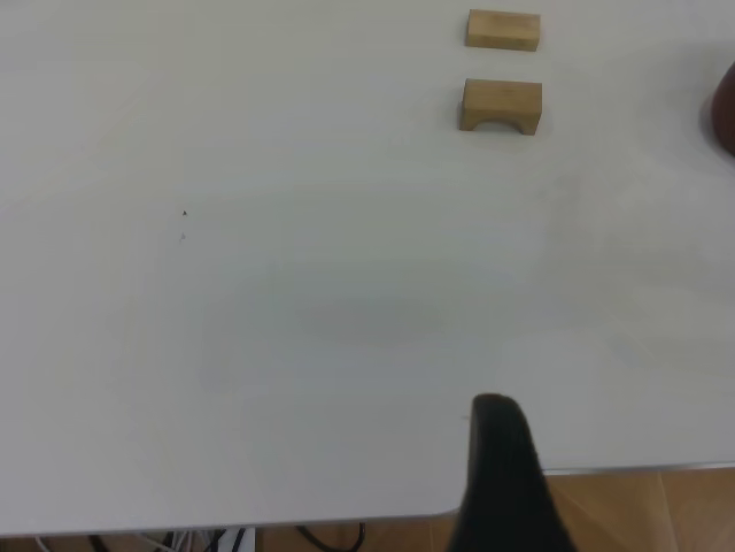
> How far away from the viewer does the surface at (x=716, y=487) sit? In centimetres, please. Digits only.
115.8
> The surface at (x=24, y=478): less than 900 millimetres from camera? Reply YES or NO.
YES.
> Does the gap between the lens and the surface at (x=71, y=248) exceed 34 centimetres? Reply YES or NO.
YES.
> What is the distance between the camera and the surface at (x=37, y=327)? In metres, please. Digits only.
0.511
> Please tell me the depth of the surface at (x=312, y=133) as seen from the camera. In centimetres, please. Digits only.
57.9
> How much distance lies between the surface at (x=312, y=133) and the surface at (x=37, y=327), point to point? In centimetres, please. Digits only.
25.5
